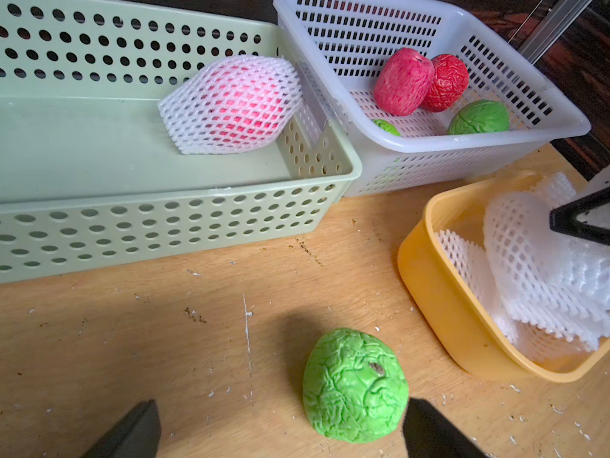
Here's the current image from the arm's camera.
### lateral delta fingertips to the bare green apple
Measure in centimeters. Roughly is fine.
right by 5 centimetres

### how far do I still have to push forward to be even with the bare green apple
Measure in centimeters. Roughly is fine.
5 centimetres

